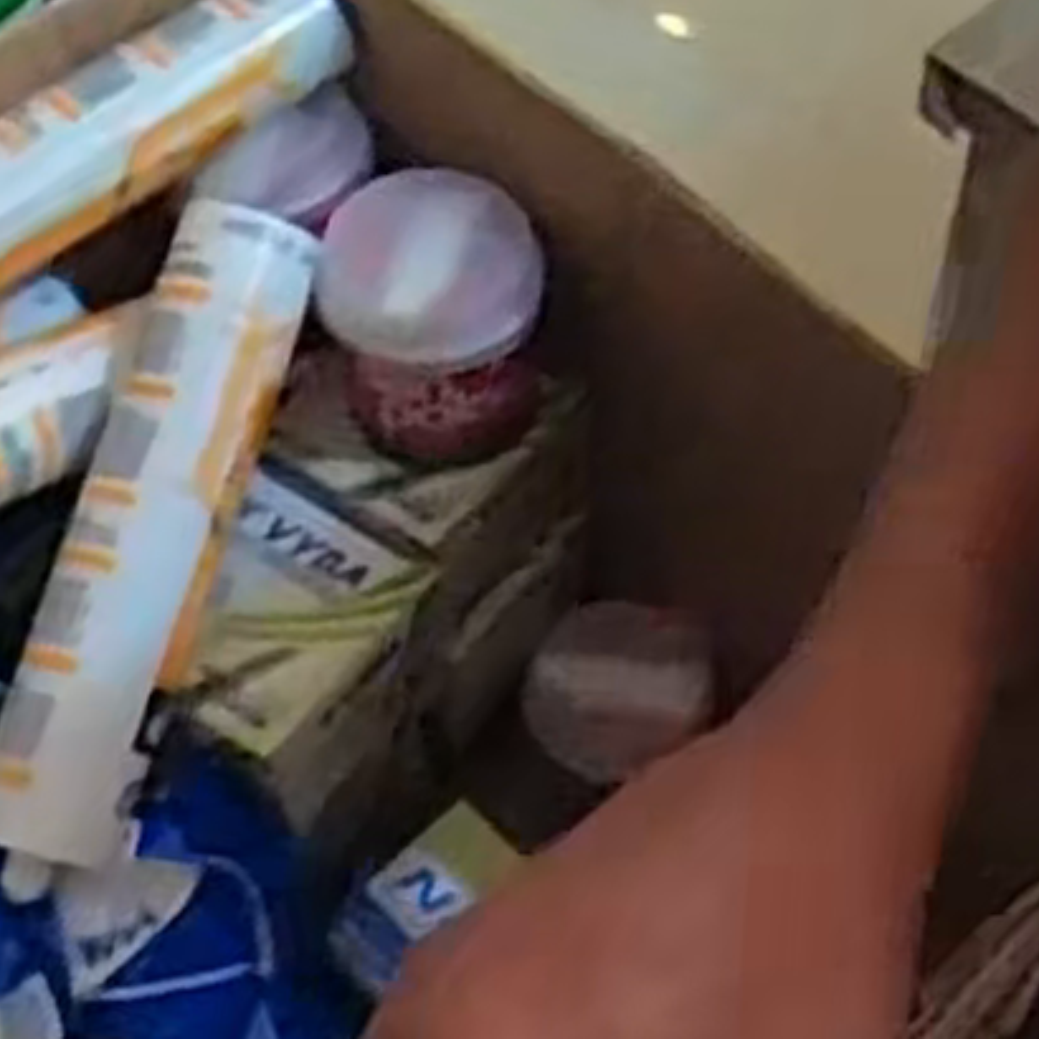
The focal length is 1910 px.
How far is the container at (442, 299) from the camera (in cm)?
66.4
